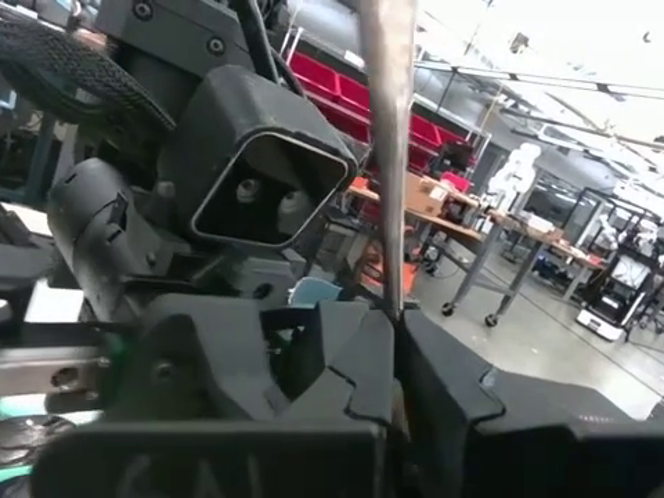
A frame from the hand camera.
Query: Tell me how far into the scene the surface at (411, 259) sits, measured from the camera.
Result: 3306 millimetres
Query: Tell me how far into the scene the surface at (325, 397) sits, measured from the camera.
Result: 64 millimetres
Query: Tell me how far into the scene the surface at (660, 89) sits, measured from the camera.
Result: 4638 millimetres
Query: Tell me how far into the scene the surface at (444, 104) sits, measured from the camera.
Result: 5256 millimetres
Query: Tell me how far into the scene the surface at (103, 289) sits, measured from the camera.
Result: 154 millimetres
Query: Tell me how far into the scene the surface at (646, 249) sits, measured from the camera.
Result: 5282 millimetres
